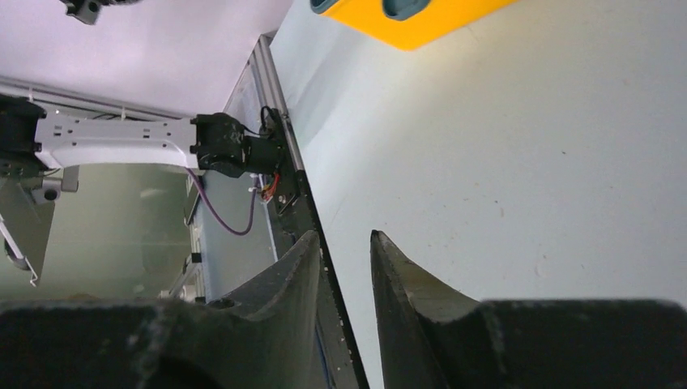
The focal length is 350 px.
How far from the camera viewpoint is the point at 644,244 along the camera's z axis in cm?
22.6

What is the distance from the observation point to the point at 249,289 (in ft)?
0.28

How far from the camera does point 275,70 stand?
685 mm

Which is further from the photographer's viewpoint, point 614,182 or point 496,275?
point 496,275

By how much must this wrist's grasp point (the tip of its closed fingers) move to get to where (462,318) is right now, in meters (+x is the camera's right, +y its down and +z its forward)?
(0.015, -0.002, -0.107)

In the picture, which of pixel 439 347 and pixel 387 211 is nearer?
pixel 439 347

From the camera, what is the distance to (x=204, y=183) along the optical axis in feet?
3.17

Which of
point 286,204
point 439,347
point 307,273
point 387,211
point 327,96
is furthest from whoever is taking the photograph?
point 286,204

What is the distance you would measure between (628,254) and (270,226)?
515 mm

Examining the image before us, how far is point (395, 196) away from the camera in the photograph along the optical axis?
1.321ft

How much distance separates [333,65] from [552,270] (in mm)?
406

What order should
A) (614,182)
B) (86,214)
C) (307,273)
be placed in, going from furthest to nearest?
(86,214) → (614,182) → (307,273)

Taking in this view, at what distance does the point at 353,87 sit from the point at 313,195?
0.17m

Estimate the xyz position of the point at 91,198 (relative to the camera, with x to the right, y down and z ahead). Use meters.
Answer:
(-1.182, 0.010, 1.598)

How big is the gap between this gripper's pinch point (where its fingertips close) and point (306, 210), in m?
0.40

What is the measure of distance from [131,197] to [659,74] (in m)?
1.93

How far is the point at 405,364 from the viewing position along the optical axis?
0.07 meters

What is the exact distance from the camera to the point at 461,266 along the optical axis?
0.33m

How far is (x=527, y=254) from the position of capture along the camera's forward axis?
0.28 metres

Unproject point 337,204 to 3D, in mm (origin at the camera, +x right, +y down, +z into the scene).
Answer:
(-12, 12, 489)

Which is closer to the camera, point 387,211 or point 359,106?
point 387,211

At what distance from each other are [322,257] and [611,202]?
352 millimetres

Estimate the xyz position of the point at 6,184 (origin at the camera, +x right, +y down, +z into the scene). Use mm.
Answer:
(-681, -23, 694)

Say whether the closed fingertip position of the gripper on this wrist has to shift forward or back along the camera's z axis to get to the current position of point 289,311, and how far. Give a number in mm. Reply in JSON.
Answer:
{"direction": "back", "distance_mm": 77}

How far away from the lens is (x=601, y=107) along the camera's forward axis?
9.88 inches

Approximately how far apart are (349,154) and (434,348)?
0.43 m

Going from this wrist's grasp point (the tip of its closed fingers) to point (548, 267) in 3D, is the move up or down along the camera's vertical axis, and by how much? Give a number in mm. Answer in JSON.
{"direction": "down", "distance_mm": 38}
